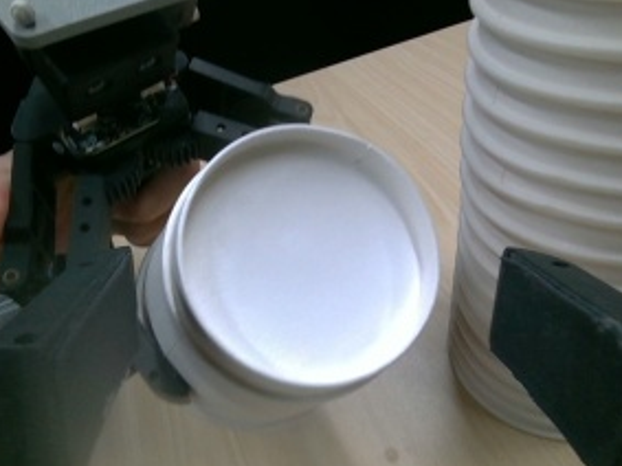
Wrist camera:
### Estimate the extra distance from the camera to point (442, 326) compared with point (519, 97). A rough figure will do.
Behind point (519, 97), at a greater camera distance, sits point (442, 326), by 13 cm.

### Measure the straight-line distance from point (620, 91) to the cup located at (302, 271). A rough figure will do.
Measured point to point, point (620, 91) and the cup located at (302, 271) are 8 cm apart.

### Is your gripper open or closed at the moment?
Your gripper is open, with its jaws wide apart.

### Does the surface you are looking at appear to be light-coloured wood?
Yes, it does.

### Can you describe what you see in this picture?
A round white cup-like object is seen end-on beside a tall ribbed white stack on a light wooden surface, with a dark mechanical gripper behind on the left and black jaws at both sides.

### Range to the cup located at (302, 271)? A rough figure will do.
The distance between the camera and the cup located at (302, 271) comes out to 11 cm.

